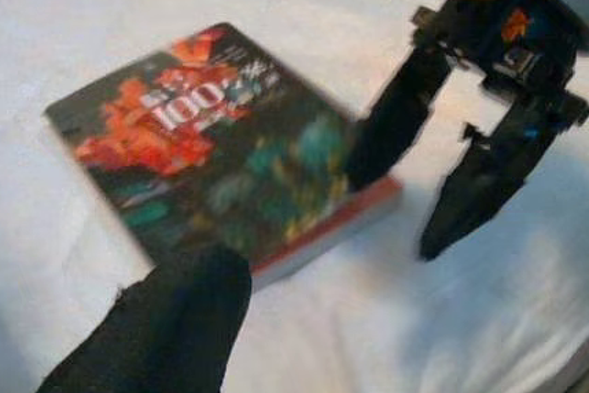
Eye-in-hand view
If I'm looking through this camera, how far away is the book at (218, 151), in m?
0.343
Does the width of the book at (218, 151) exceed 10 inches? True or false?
false
